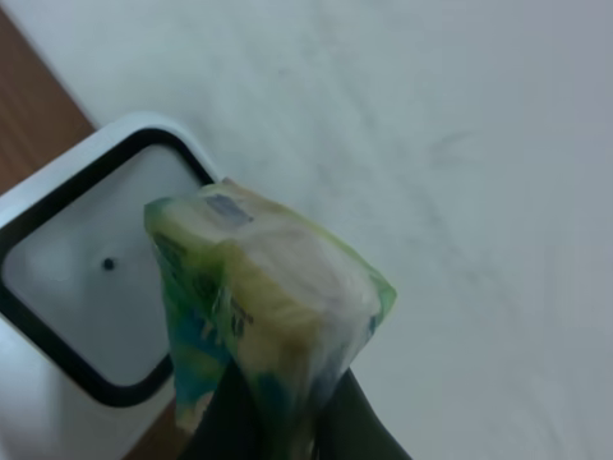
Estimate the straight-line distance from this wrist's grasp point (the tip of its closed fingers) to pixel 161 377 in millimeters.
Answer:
66

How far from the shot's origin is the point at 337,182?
210 mm

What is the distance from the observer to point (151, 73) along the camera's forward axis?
0.687 ft

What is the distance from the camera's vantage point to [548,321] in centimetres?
21.6

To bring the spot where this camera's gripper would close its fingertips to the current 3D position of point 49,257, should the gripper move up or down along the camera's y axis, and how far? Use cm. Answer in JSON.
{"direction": "up", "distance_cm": 2.6}

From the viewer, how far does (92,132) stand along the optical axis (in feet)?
0.759

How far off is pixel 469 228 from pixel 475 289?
36 millimetres

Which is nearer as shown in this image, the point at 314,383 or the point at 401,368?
the point at 314,383

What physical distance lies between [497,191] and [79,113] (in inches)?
8.81

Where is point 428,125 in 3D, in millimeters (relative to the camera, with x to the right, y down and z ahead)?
(52, -45, 183)

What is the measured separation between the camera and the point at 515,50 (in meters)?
0.159

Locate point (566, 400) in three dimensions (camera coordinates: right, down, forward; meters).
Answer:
(0.142, 0.094, 0.238)

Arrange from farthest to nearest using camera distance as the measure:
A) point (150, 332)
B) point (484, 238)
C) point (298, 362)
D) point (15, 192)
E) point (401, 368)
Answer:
1. point (401, 368)
2. point (484, 238)
3. point (150, 332)
4. point (15, 192)
5. point (298, 362)

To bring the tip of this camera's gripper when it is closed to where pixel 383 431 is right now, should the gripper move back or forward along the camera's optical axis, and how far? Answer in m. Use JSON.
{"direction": "back", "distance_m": 0.034}

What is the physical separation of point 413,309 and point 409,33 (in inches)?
5.63

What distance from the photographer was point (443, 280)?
0.728 ft

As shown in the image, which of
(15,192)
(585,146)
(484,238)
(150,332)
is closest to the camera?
(15,192)

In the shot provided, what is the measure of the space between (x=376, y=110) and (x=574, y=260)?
0.368 feet

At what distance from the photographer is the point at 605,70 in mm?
155

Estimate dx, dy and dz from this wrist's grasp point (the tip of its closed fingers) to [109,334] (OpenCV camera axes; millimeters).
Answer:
(-58, 0, 38)

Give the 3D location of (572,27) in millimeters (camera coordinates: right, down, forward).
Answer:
(93, -71, 151)

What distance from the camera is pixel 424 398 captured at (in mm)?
272

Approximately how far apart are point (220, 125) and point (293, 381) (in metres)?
0.169

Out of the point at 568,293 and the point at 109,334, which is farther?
the point at 568,293

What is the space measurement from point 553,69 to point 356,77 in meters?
0.073

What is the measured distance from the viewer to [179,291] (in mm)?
93

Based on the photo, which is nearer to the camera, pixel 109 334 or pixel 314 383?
pixel 314 383
